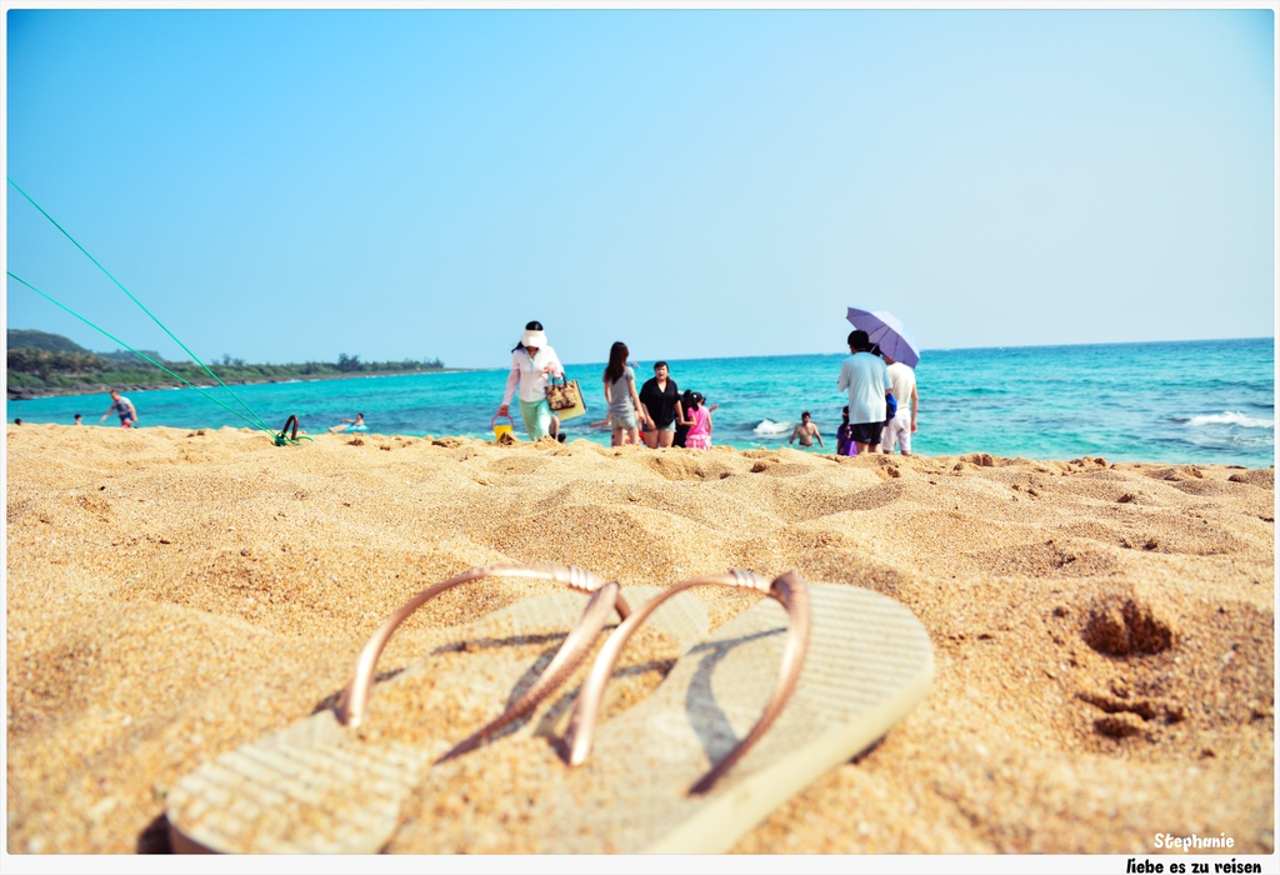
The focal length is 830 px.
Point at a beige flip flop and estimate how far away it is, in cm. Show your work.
Position in the image: (693, 733)
Edge pixels: (389, 849), (923, 634)
Apparent span = sqrt((923 - 389)^2 + (849 - 634)^2) = 576 px
Real span: about 18.1 cm
Depth = focal length * real span / apparent span = 830 * 18.1 / 576 = 26.1 cm
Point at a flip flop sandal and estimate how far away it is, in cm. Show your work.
Position in the image: (384, 758)
Edge pixels: (176, 850), (649, 589)
Apparent span = sqrt((649 - 176)^2 + (850 - 589)^2) = 540 px
Real span: about 17.1 cm
Depth = focal length * real span / apparent span = 830 * 17.1 / 540 = 26.3 cm
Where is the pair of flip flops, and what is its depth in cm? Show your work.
Position in the image: (596, 765)
Edge pixels: (166, 811), (929, 658)
Apparent span = sqrt((929 - 166)^2 + (811 - 658)^2) = 778 px
Real span: about 24.6 cm
Depth = focal length * real span / apparent span = 830 * 24.6 / 778 = 26.2 cm
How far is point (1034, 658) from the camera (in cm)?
33.9
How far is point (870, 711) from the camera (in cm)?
26.5
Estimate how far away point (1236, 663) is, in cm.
31.8
